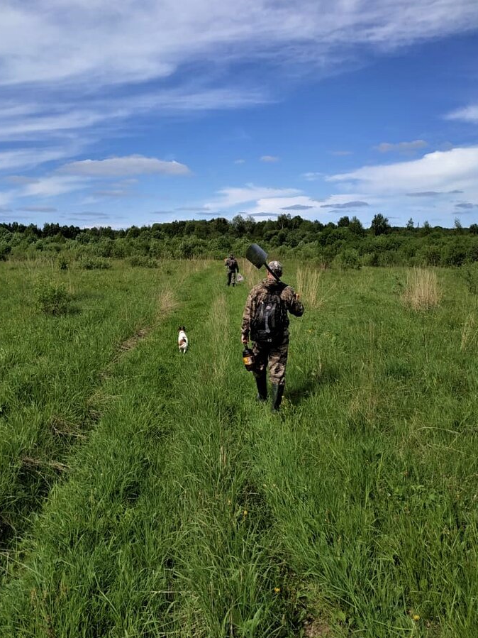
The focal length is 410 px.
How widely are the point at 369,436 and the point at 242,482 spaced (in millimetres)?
1648

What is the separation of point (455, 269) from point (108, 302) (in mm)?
19810

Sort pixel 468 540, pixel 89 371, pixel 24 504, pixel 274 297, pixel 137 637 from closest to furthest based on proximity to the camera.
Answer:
pixel 137 637 → pixel 468 540 → pixel 24 504 → pixel 274 297 → pixel 89 371

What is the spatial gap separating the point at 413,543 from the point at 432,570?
21 centimetres

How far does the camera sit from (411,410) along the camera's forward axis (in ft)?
18.8

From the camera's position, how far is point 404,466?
4286mm

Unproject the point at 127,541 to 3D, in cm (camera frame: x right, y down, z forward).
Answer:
(-89, 172, 332)

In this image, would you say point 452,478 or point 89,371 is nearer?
point 452,478

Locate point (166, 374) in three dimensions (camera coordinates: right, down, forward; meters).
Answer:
(-1.41, 1.03, 7.81)

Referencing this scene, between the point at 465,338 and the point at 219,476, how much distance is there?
636cm

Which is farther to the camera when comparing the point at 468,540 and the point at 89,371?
the point at 89,371

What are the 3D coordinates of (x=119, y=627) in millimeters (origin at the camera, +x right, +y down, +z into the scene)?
(-746, 1880, 2657)

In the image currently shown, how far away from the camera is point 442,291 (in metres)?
14.5

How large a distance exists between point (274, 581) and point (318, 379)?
13.3 ft

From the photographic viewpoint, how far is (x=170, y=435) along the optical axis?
17.6ft

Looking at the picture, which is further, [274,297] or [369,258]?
[369,258]

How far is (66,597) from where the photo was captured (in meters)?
2.78

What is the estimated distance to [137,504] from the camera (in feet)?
12.6

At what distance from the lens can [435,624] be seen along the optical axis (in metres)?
2.72

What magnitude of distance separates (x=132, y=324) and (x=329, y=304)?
23.2 ft

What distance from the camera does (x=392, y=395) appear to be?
20.1ft

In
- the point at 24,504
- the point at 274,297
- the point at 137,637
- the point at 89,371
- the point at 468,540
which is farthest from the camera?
the point at 89,371

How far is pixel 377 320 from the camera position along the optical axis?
1147 centimetres
